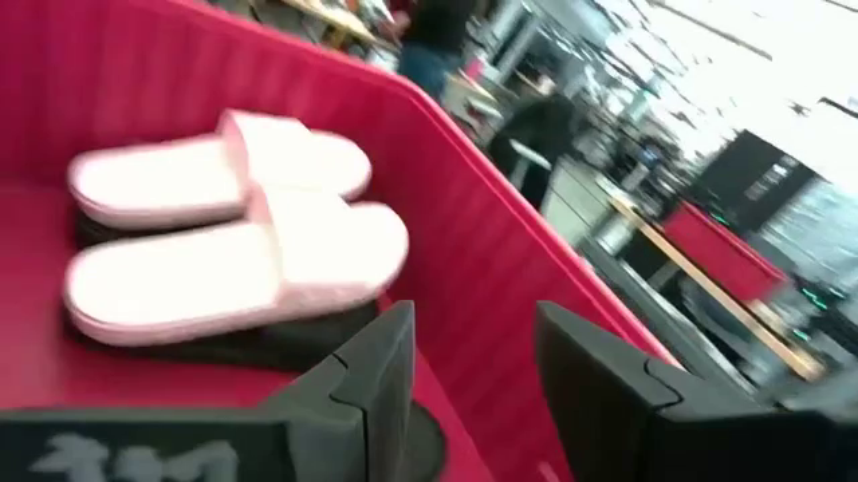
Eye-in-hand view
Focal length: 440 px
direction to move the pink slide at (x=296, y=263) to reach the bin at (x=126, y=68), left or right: left
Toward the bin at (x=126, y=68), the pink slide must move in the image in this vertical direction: up.
